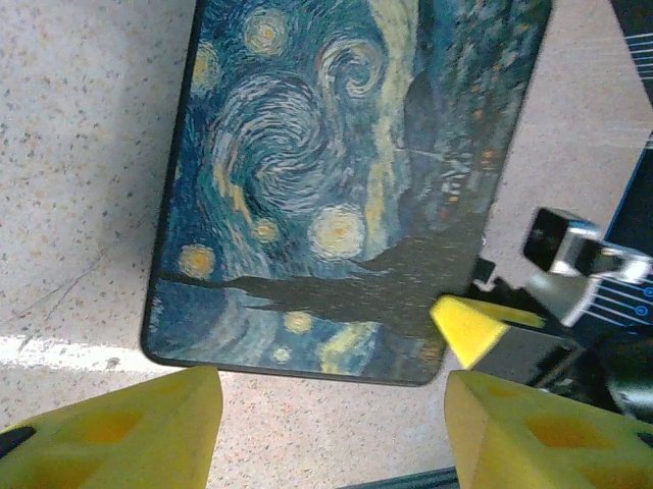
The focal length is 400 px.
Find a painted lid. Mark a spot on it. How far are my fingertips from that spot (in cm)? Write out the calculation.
Where the fingertips would meet: pixel (331, 389), depth ≈ 9.3 cm
Painted lid: pixel (327, 173), depth ≈ 20.5 cm
Forward = object depth - fingertip depth = 20.5 - 9.3 = 11.2 cm
Right of the fingertips ≈ -0.1 cm
Down from the fingertips ≈ -7.1 cm
Straight-line distance = √(forward² + right² + down²) = √(11.2² + (-0.1)² + (-7.1)²) = 13.3 cm
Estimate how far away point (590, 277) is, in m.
0.268
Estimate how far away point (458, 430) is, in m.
0.085
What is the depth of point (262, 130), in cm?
19.1
